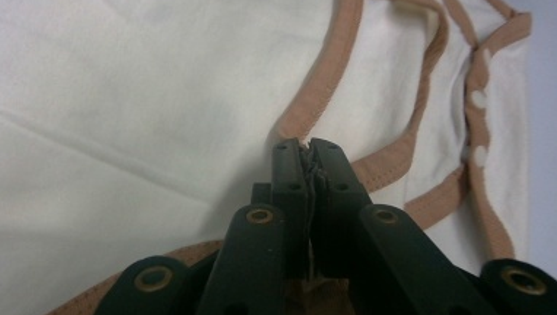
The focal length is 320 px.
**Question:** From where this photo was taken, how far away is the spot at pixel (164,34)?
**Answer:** About 0.121 metres from the camera.

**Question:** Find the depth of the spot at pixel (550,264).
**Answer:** Approximately 0.129 metres.

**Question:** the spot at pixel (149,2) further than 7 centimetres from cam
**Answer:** yep

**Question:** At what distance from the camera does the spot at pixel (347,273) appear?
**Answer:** 0.079 metres or so.

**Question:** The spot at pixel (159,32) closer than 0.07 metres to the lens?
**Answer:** nope

